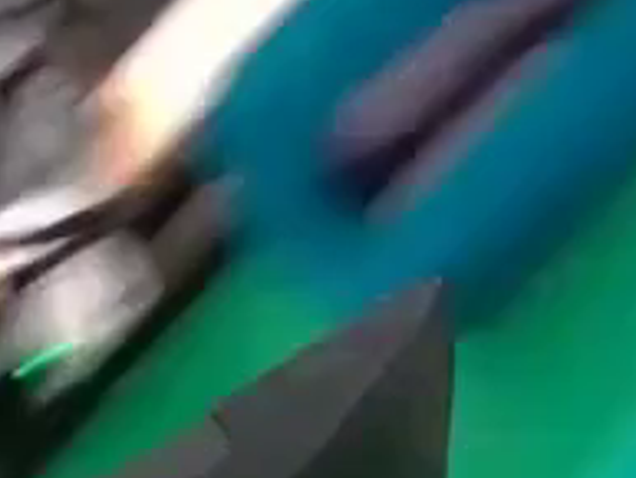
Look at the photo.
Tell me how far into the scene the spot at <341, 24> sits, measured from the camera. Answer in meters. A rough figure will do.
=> 0.41 m
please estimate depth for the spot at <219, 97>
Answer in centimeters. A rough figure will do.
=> 41 cm
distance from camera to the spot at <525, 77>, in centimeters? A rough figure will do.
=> 31 cm
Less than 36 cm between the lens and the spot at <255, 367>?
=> no
